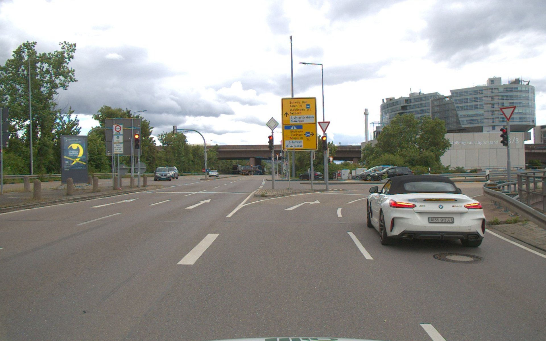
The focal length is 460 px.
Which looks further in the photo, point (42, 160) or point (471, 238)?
point (42, 160)

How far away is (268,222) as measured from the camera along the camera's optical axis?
12.0 metres

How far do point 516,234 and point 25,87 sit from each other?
4803cm

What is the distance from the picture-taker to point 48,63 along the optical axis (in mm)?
47641

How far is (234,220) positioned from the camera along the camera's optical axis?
40.0 ft

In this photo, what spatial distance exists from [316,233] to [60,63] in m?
43.9

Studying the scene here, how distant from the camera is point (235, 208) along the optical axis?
16.0 metres

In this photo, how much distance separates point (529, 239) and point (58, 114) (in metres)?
52.4

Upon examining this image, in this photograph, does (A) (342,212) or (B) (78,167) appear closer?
(A) (342,212)

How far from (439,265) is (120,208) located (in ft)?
37.5

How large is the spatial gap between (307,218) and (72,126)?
47736mm

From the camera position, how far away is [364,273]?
6460 millimetres

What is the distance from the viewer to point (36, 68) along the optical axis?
4408cm

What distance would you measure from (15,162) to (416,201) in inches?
1646

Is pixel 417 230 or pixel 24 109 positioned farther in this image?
pixel 24 109

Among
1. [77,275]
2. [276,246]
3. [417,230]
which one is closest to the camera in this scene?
[77,275]

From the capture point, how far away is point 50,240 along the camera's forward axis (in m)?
8.89

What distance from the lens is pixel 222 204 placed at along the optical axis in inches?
715

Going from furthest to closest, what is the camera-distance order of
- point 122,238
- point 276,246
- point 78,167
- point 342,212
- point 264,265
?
point 78,167
point 342,212
point 122,238
point 276,246
point 264,265

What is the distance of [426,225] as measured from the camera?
7.88 metres

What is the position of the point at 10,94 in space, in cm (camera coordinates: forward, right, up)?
(4374, -2548, 662)

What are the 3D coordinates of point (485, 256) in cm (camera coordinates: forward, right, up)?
(778, 352, -144)

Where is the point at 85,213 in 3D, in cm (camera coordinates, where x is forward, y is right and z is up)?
(1402, -587, -132)
